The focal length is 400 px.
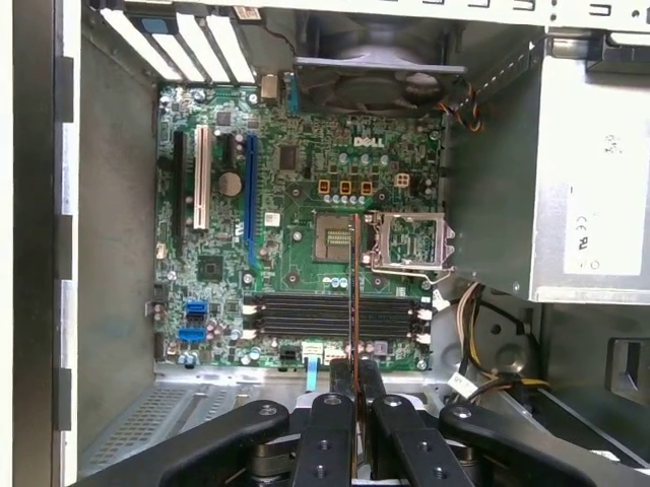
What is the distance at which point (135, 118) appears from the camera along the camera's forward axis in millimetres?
308

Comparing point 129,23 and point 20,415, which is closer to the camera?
point 20,415

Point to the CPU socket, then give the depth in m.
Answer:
(333, 238), 0.350 m

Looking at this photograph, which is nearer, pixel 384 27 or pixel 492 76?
pixel 384 27

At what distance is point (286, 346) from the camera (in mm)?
351

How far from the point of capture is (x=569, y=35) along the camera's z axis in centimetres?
20.4

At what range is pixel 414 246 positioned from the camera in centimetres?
35.3

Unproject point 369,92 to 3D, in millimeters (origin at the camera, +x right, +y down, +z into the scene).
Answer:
(27, -98, 252)

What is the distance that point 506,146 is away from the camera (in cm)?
24.5

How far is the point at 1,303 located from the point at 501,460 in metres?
0.22

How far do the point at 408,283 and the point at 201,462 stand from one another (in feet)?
0.94

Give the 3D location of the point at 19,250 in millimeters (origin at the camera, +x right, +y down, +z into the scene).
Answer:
(-147, 1, 190)

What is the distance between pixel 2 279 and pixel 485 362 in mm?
367

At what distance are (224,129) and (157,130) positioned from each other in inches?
2.26

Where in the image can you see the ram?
(353, 305)

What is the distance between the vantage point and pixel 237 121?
0.34 metres

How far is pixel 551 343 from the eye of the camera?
13.87 inches

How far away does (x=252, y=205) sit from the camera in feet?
1.11

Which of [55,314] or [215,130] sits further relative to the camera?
[215,130]
